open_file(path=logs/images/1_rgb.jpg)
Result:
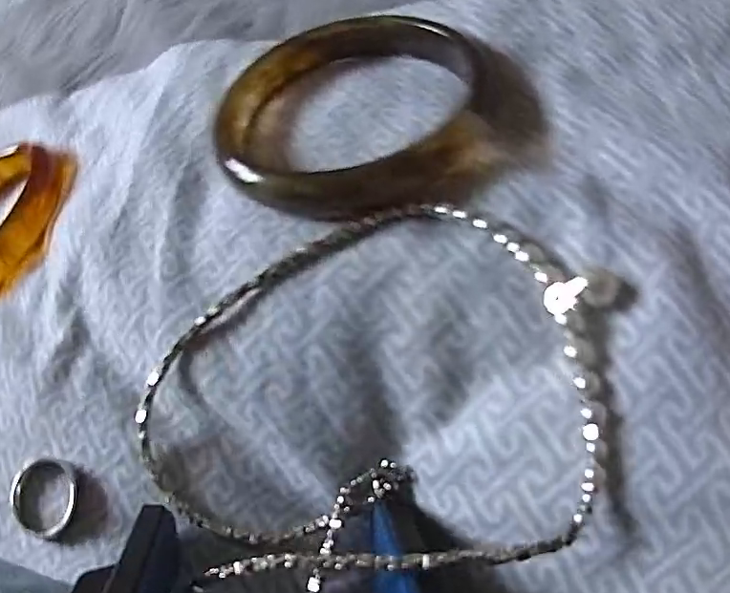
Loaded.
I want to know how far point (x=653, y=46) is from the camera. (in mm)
135mm

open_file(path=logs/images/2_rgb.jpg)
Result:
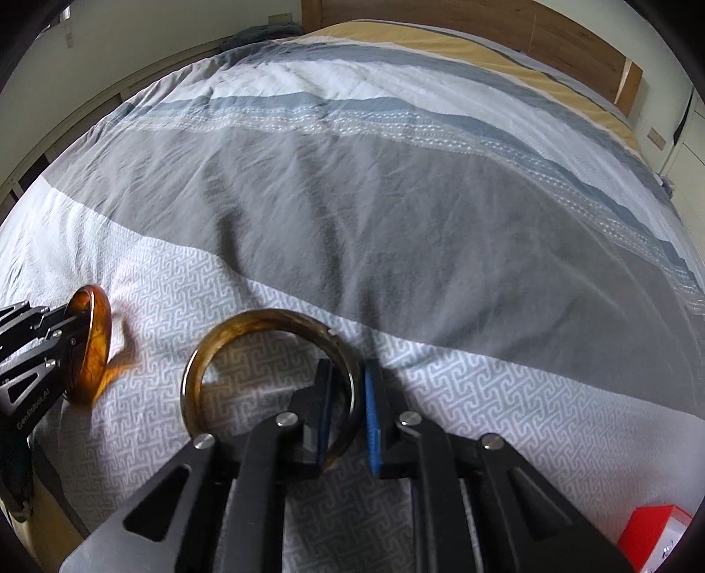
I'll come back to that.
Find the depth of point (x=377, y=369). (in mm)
97mm

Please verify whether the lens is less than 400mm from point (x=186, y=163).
yes

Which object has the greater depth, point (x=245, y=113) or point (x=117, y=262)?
point (x=245, y=113)

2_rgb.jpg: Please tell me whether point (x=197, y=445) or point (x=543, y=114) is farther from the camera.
point (x=543, y=114)

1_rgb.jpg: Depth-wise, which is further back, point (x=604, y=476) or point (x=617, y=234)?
point (x=617, y=234)

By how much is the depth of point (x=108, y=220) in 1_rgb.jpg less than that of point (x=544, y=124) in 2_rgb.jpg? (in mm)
137mm

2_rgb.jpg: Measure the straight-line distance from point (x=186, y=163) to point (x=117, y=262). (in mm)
115mm

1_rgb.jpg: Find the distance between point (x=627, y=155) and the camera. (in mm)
120mm

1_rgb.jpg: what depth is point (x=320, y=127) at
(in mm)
150mm

